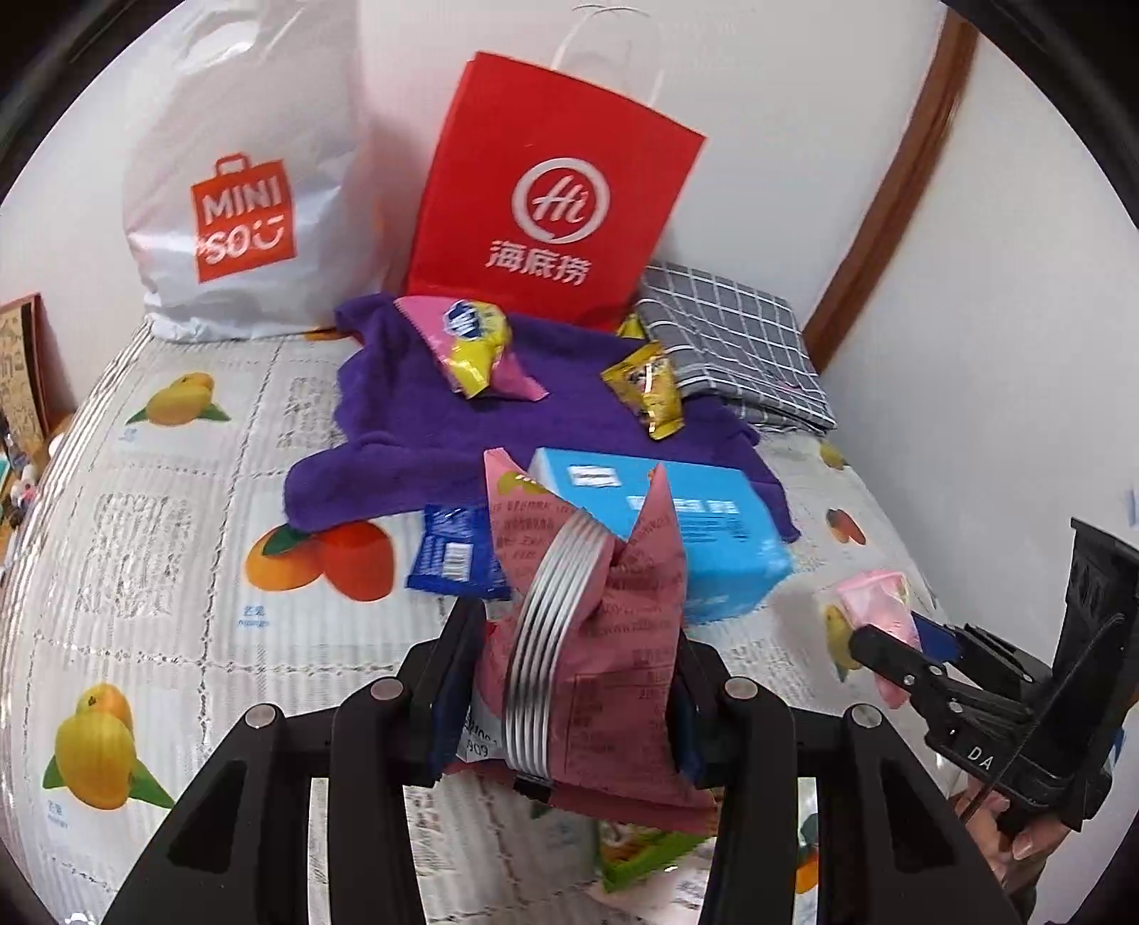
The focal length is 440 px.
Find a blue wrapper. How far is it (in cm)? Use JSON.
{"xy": [456, 560], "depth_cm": 21.7}
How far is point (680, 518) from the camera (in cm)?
22.6
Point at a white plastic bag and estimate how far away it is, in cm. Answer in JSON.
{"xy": [250, 210], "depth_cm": 21.3}
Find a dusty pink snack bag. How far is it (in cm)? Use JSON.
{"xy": [611, 759], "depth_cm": 7.5}
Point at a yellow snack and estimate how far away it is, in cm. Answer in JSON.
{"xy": [642, 380], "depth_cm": 37.0}
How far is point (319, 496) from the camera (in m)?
0.205
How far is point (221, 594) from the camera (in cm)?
16.3
